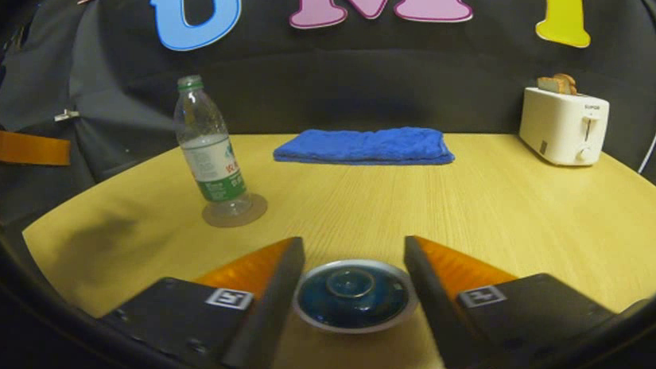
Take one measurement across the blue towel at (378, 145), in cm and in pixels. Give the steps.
Physical size ≈ 36.9 cm
Edges: (281, 145), (445, 145)
Size in pixels = 445 - 281 = 164 px
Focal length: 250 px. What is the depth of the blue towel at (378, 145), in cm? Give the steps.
Distance from the camera = focal length · physical size / size in pixels = 250 · 36.9 / 164 = 56.2 cm
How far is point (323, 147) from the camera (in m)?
0.565
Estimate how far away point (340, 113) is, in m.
0.640
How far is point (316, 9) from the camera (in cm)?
49.8
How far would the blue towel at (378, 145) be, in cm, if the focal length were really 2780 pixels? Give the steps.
Distance from the camera = focal length · physical size / size in pixels = 2780 · 36.9 / 164 = 625.5 cm
